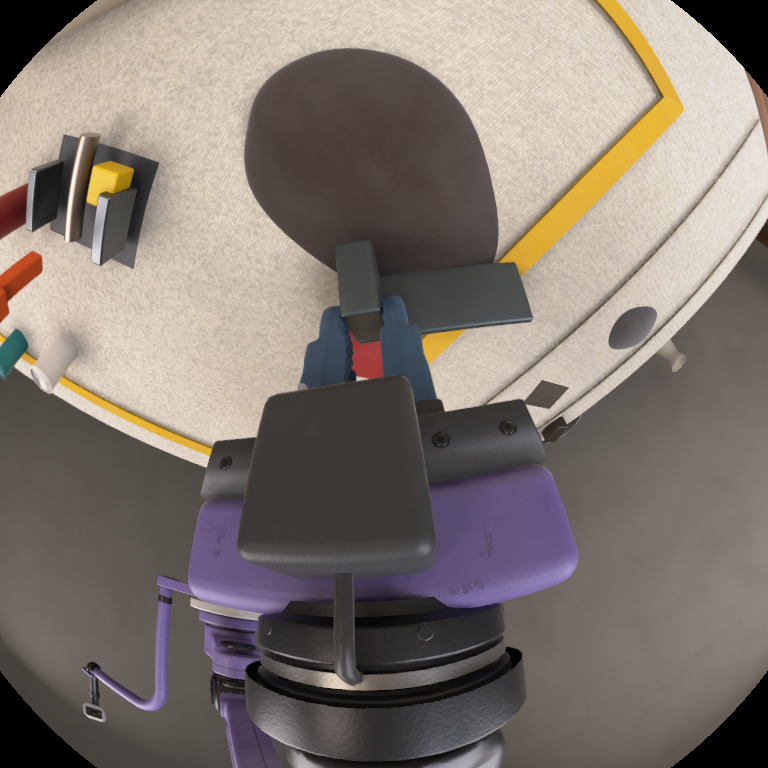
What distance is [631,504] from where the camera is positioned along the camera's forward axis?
3.560ft

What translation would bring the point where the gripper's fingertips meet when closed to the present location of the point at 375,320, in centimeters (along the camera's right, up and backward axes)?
(0.5, -0.1, 1.0)

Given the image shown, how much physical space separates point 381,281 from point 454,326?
0.055 meters

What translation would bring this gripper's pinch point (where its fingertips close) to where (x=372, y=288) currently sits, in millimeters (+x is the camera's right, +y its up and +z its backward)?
(4, 13, 19)

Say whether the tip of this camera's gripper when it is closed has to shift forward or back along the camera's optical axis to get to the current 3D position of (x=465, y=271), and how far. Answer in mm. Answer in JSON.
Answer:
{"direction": "forward", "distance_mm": 21}

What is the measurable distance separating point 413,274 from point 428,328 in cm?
3.9

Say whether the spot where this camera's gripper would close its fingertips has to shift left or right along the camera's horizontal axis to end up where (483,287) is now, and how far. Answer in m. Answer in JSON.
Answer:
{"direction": "right", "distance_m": 0.074}

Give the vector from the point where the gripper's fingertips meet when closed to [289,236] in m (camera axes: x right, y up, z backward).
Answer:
(-0.049, 0.059, -0.004)

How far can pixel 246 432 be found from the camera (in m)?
0.299

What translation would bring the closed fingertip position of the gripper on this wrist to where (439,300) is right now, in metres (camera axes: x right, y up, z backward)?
(0.044, 0.019, -0.019)

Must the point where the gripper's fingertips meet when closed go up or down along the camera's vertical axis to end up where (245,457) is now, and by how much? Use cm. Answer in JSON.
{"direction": "down", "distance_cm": 5.4}

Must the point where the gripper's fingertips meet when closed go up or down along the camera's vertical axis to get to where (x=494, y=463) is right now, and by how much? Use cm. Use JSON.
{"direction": "down", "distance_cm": 5.2}

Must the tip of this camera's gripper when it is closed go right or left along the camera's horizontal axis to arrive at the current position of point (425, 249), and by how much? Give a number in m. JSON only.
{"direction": "right", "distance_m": 0.035}

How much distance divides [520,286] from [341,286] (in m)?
0.117

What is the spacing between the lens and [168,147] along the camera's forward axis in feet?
0.321

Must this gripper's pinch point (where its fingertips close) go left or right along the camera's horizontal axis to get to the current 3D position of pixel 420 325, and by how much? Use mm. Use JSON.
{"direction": "right", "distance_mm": 32}

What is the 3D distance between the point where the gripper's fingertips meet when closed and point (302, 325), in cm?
7.5

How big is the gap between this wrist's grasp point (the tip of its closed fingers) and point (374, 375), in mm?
99

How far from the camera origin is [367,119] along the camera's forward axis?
0.103 meters

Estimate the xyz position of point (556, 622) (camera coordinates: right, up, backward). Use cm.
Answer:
(102.5, -141.7, -107.8)
